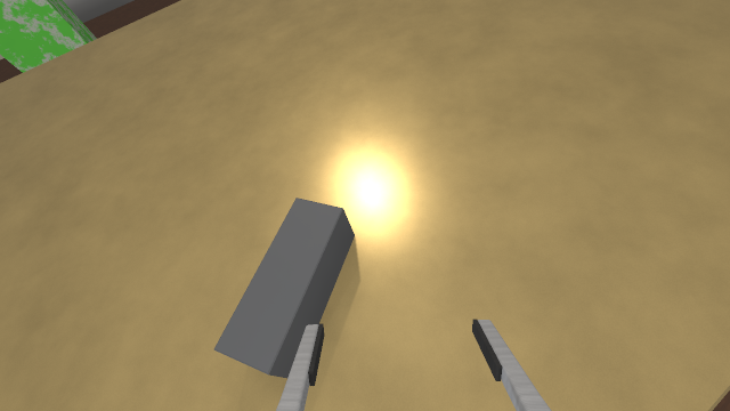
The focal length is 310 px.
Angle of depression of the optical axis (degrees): 56
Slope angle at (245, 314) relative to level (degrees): 0
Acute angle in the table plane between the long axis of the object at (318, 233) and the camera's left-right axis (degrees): 70
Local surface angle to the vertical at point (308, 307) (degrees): 0
